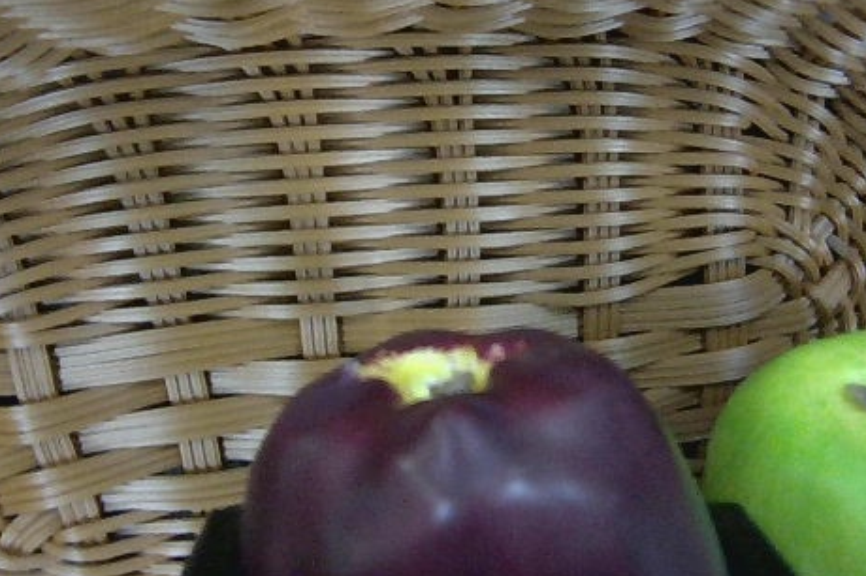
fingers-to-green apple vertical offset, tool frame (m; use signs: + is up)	+0.013
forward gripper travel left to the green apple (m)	0.012
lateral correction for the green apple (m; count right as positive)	+0.077
